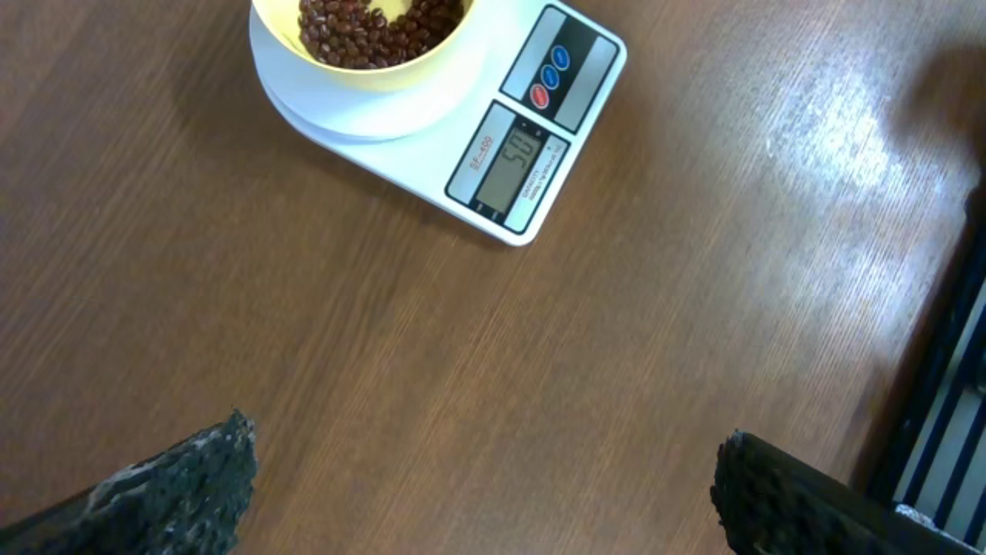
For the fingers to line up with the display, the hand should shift 1.0 centimetres to the right.
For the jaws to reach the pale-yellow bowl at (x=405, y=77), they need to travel 4.8 centimetres to the left, 5.1 centimetres up and 22.2 centimetres forward.
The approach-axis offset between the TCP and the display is 23.5 centimetres.
